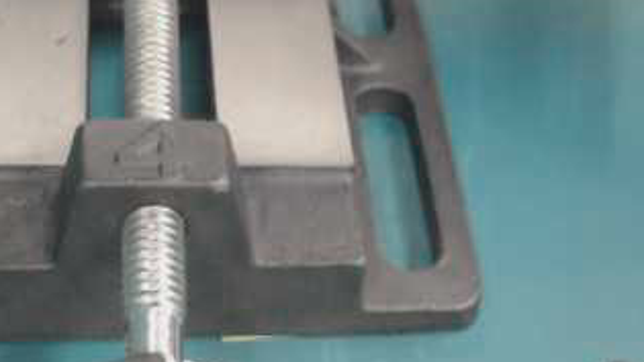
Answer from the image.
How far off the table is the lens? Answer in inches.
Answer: The camera is at 10.0 inches.
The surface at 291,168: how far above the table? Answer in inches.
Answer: It's 1.1 inches up.
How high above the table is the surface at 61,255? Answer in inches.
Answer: Its height is 1.2 inches.
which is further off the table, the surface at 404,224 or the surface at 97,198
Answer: The surface at 97,198 is higher.
